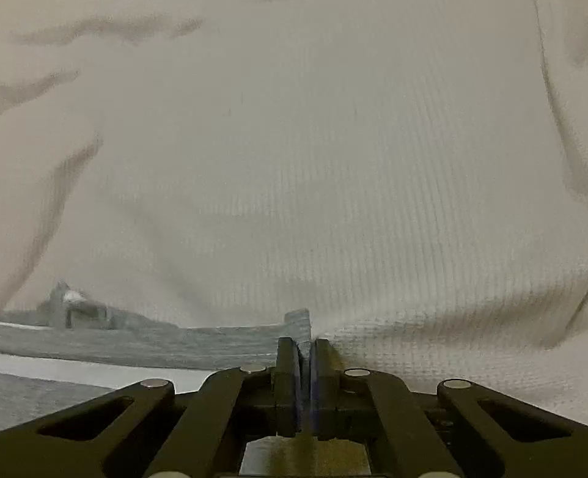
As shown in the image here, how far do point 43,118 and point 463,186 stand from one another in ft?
1.15

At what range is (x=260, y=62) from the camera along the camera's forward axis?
270mm

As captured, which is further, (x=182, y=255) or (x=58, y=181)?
(x=58, y=181)

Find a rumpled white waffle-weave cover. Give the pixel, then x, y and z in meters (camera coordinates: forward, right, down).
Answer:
[370, 174], at (0.213, 0.036, -0.030)

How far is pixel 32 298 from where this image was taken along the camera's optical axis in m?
0.28

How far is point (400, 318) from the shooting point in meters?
0.18

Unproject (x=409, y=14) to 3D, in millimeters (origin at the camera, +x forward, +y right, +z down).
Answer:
(242, 67, -133)

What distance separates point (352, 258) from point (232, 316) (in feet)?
0.20

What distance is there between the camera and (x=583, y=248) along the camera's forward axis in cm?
16.3

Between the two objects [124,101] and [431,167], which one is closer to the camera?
[431,167]

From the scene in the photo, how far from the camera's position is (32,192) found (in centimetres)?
32.5

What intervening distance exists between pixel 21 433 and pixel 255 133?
209 millimetres

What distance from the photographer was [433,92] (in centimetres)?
21.7

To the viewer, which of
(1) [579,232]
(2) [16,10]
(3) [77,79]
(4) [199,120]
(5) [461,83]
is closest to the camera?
(1) [579,232]

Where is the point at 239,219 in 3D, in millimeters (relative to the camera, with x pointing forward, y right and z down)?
(232, -28, -10)

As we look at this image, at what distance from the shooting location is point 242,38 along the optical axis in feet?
0.94

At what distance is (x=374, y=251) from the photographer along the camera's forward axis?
0.20 metres

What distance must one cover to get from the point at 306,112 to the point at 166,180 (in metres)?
0.09
